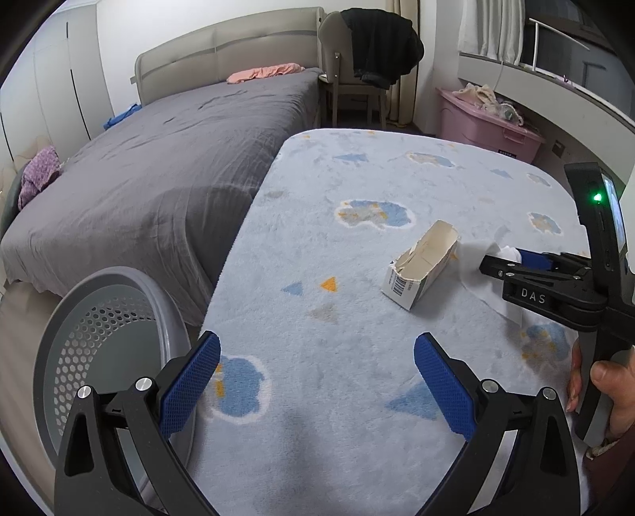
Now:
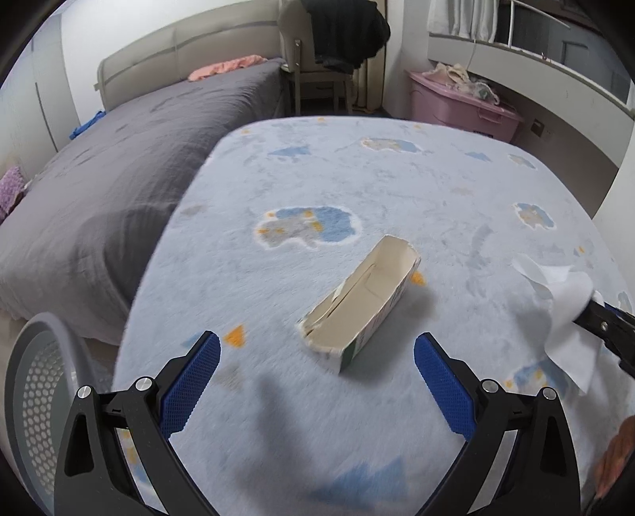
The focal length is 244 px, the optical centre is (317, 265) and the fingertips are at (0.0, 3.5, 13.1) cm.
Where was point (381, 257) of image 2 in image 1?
[432, 237]
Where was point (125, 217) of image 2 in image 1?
[210, 192]
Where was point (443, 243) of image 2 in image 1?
[473, 235]
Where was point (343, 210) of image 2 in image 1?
[400, 205]
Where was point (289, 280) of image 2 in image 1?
[367, 249]
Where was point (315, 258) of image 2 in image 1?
[384, 236]
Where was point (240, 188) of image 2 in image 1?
[315, 181]
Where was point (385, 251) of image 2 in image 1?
[435, 233]
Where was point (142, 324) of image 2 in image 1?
[239, 275]
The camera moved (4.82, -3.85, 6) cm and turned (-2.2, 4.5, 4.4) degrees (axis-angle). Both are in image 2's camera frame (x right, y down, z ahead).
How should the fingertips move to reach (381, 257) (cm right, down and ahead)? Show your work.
Same point in image 1: (432, 237)
Lens distortion: too large to triangulate
Depth ≈ 13.7 cm
Right of the camera = (x - centre x) × depth / focal length = (381 - 317) × 13.7 / 244 = 3.6 cm
Down from the camera = (y - centre y) × depth / focal length = (257 - 265) × 13.7 / 244 = -0.4 cm
From the fingertips = (right, down, depth) - fingertips = (3.6, -0.4, 13.7) - (0.0, 3.5, 13.1) = (3.6, -3.9, 0.6) cm
Would the fingertips close on that exact spot? no
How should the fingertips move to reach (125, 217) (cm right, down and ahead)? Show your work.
Same point in image 1: (210, 192)
Lens distortion: too large to triangulate
Depth ≈ 20.6 cm
Right of the camera ≈ -21.5 cm
Down from the camera ≈ -5.4 cm
From the fingertips = (right, down, depth) - fingertips = (-21.5, -5.4, 20.6) - (0.0, 3.5, 13.1) = (-21.5, -8.9, 7.5) cm
Would the fingertips close on that exact spot? no
